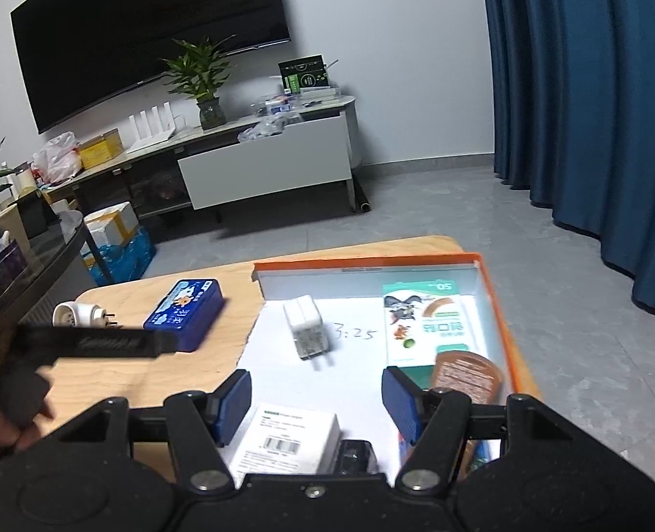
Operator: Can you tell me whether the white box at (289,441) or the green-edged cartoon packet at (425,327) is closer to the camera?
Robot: The white box.
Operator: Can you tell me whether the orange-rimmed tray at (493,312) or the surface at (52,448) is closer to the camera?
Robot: The surface at (52,448).
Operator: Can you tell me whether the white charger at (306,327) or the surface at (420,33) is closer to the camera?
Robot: The white charger at (306,327).
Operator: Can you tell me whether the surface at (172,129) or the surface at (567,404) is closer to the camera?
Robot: The surface at (567,404).
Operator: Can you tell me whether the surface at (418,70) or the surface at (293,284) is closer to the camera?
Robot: The surface at (293,284).
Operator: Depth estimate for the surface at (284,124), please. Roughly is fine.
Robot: 119 centimetres.
